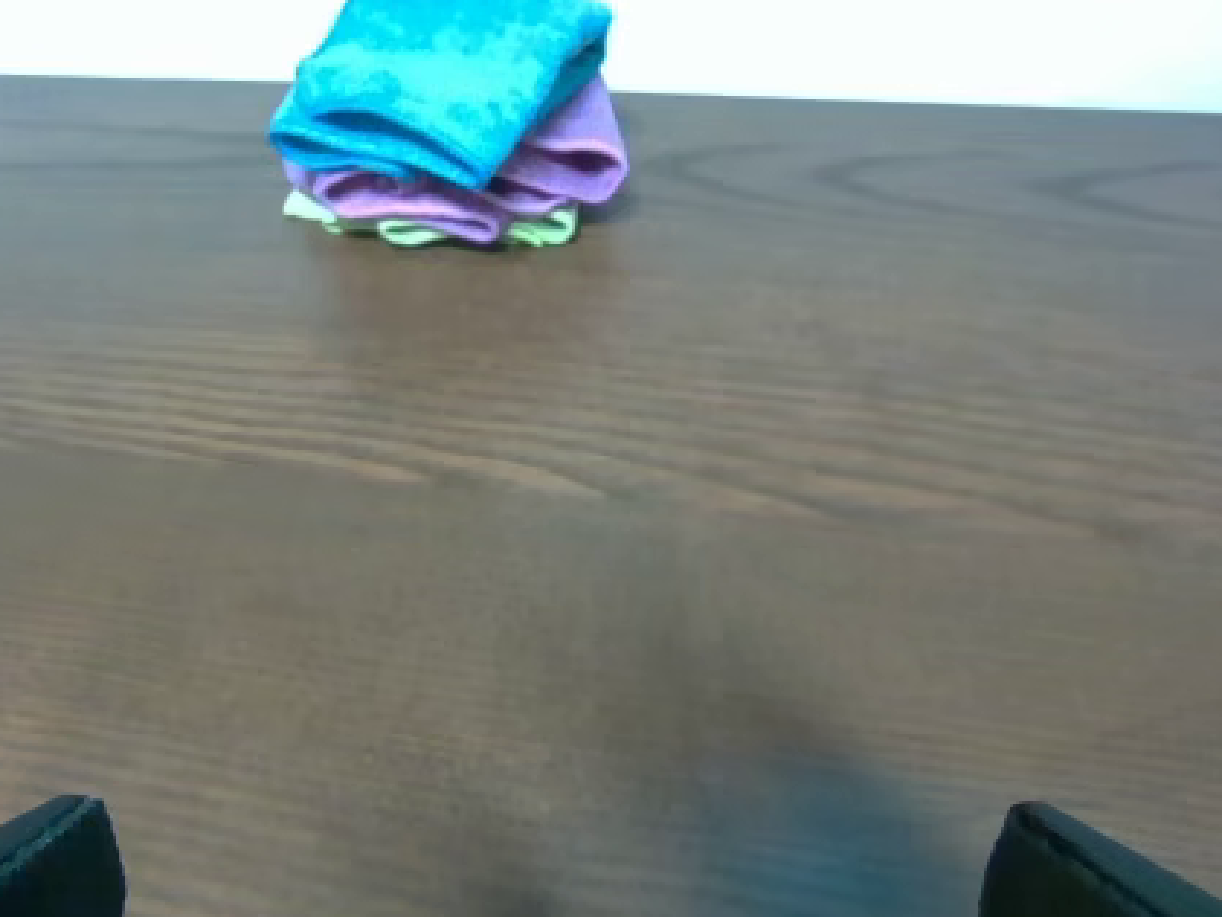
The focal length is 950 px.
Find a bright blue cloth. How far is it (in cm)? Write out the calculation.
Pixel: (442, 68)
Opposite edges: (291, 89), (576, 89)
Apparent span = 576 - 291 = 285 px
Real span ~ 12.3 cm
Depth = focal length * real span / apparent span = 950 * 12.3 / 285 = 41.0 cm
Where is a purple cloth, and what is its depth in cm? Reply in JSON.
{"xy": [567, 166], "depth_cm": 42.5}
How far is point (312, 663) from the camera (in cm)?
27.7
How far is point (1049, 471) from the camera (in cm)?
32.5
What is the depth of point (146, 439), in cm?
35.0
